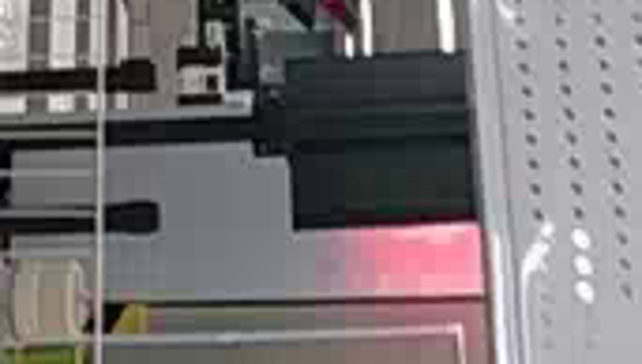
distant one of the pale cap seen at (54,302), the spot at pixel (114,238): the spot at pixel (114,238)
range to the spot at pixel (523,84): 0.549 m
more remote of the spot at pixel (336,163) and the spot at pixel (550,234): the spot at pixel (336,163)
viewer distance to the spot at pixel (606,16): 0.565 m
